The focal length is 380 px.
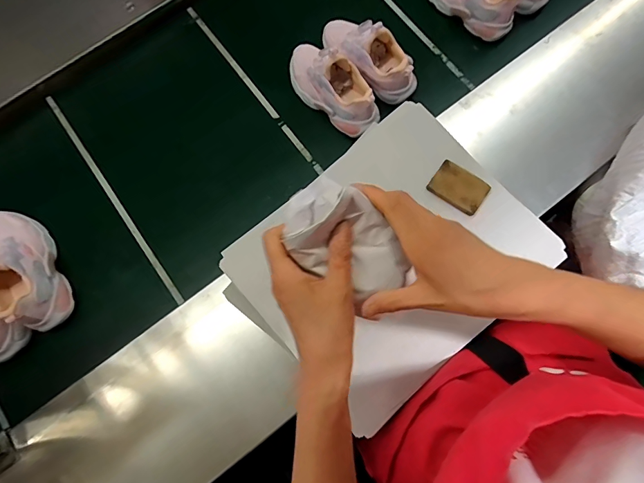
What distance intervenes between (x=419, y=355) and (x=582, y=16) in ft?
2.154

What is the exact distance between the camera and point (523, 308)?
284mm

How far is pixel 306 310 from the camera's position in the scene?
0.296 meters

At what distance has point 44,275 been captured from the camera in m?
0.624

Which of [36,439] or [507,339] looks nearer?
[507,339]

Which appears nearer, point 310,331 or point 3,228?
point 310,331

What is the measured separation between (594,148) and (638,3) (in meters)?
0.292

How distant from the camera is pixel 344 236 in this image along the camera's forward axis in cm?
31.5

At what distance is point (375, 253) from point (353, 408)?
0.831 ft

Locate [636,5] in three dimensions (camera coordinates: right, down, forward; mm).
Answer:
(560, -419, 645)

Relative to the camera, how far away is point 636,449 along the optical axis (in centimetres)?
20.2

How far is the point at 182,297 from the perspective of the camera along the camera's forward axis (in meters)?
0.643

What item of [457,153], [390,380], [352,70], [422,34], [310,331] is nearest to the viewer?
[310,331]

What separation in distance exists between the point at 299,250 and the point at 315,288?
0.109ft

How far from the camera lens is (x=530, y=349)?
40.2 cm

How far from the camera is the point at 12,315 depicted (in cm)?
56.7

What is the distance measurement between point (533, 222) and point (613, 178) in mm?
181

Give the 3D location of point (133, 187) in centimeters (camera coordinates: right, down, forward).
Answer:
(-32.9, -9.4, 70.2)

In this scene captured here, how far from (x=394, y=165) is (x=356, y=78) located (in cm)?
17.4

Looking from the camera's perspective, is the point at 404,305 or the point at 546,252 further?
the point at 546,252

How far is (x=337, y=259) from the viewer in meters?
0.307

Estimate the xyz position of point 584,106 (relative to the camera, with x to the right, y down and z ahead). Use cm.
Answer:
(44.7, -22.8, 62.3)

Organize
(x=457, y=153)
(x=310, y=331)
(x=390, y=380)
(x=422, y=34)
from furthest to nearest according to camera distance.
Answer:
1. (x=422, y=34)
2. (x=457, y=153)
3. (x=390, y=380)
4. (x=310, y=331)
